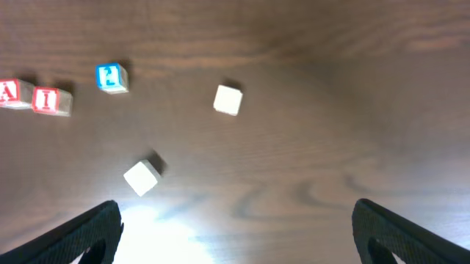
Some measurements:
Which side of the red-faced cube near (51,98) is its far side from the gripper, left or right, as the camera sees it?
left

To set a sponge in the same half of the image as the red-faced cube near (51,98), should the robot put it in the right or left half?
left

